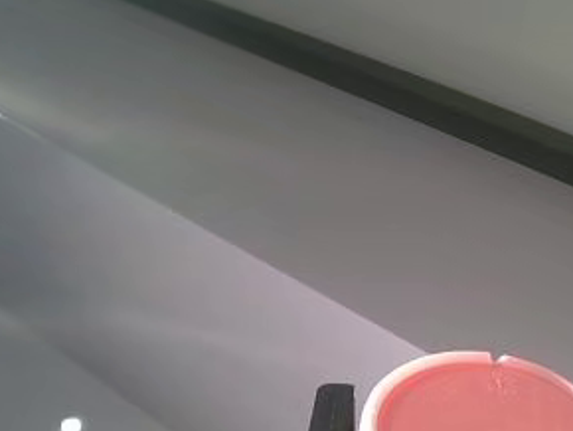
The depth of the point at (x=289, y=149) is 1.1 m.
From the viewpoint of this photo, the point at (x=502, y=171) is 1.0 m away.
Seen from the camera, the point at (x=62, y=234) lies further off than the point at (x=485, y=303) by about 0.4 m.
